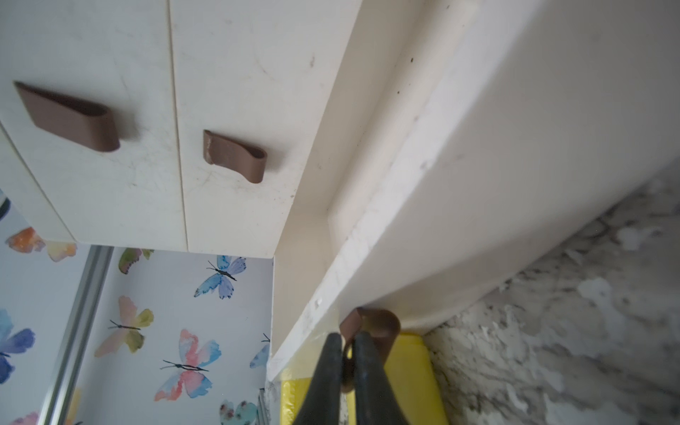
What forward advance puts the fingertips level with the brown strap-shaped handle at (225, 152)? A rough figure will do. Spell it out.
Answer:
eighty-two millimetres
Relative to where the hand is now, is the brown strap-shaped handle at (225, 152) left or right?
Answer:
left
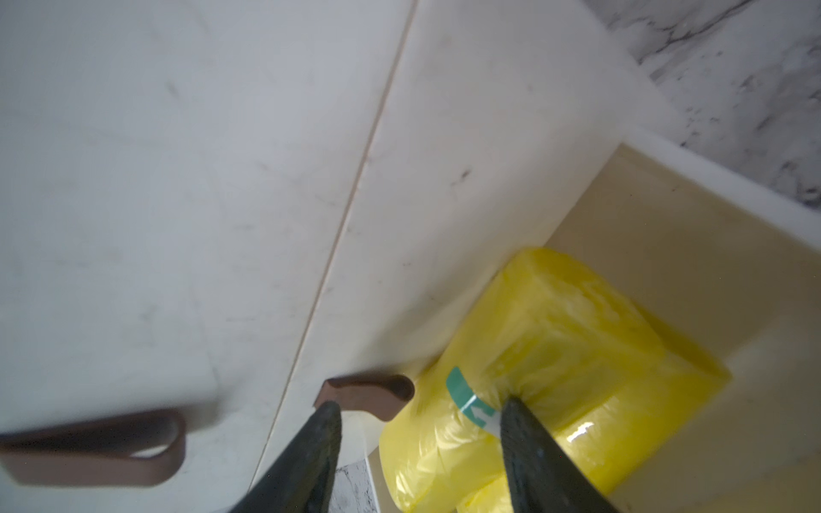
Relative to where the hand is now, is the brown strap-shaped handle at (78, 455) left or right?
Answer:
left
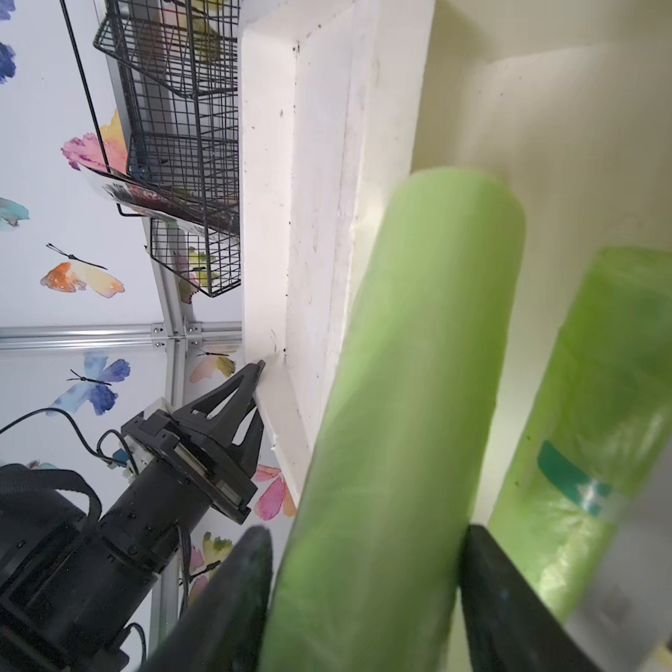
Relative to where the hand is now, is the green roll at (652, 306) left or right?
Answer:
right
